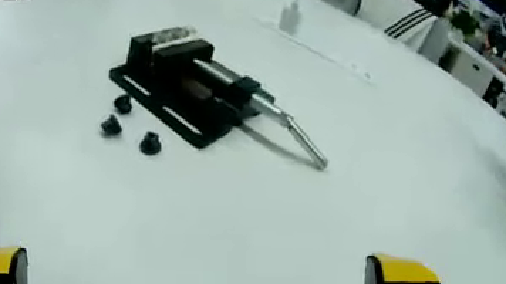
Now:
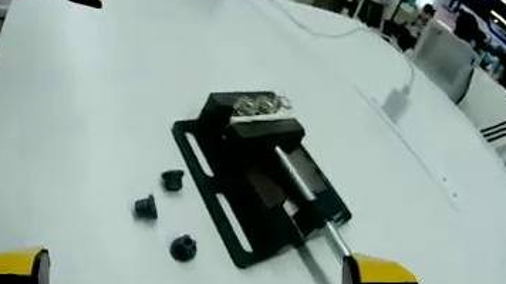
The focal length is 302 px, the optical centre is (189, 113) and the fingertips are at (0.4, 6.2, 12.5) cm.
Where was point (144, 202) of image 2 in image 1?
[108, 121]
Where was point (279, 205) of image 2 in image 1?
[211, 97]
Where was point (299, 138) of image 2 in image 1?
[210, 51]
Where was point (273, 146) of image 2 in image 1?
[192, 60]
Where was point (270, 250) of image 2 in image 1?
[216, 130]
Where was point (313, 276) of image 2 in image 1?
[262, 144]
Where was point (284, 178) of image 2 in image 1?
[208, 77]
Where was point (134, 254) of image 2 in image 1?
[112, 159]
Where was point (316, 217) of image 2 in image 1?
[242, 94]
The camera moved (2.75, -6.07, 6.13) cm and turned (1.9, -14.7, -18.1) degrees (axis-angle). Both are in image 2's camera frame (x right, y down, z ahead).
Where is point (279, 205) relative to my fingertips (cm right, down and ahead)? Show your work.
In image 1: (211, 97)
Lens distortion: too large to triangulate
Depth by eye ≈ 22.0 cm
Right of the camera ≈ 7.0 cm
Down from the camera ≈ 7.1 cm
From the fingertips = (right, down, depth) − fingertips = (7.0, 7.1, 22.0) − (0.4, 6.2, 12.5) = (6.6, 0.9, 9.5) cm
Is that point where the fingertips would close? no
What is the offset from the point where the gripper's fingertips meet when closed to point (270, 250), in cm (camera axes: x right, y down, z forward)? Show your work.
In image 1: (216, 130)
Lens distortion: too large to triangulate
Depth by eye ≈ 20.3 cm
Right of the camera ≈ 6.1 cm
Down from the camera ≈ 10.2 cm
From the fingertips = (right, down, depth) − fingertips = (6.1, 10.2, 20.3) − (0.4, 6.2, 12.5) = (5.7, 4.0, 7.8) cm
Is that point where the fingertips would close? no
